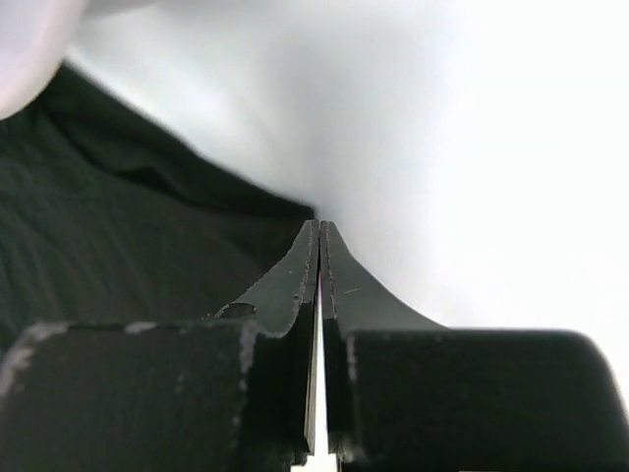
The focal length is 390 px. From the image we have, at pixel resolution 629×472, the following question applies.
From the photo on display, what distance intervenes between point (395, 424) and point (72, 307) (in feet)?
0.964

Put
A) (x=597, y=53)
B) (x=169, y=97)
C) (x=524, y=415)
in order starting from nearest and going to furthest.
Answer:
1. (x=524, y=415)
2. (x=597, y=53)
3. (x=169, y=97)

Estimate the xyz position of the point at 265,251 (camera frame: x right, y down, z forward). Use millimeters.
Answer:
(-29, 6, 231)

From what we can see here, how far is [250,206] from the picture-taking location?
228mm

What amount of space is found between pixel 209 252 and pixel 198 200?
0.034m

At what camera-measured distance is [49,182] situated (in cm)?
25.9

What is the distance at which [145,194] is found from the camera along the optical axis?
0.821ft

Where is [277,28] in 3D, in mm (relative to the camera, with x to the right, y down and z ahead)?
(-18, -106, 186)

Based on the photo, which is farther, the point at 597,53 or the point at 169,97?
the point at 169,97

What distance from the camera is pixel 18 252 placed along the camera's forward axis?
262mm

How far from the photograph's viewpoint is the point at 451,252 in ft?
0.620

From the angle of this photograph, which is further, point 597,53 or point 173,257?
point 173,257

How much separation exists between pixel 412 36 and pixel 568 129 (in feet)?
0.271

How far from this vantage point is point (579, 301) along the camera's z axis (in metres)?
0.180

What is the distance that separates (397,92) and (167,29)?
12.5 cm

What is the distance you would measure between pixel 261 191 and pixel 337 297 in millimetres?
140

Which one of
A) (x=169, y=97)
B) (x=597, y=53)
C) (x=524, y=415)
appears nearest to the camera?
(x=524, y=415)

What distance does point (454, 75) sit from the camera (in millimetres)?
173

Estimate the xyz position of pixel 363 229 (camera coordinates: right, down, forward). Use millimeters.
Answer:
(26, -6, 196)

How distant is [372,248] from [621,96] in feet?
0.423

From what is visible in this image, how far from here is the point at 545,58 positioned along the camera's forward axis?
6.48 inches

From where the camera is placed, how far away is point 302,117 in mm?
194

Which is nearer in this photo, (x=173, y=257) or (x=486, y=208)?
(x=486, y=208)
